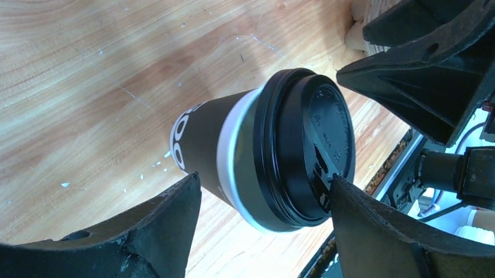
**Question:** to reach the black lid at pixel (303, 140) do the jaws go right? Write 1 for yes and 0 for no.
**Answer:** 1

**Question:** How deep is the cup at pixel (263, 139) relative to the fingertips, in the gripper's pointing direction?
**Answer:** 0.3 in

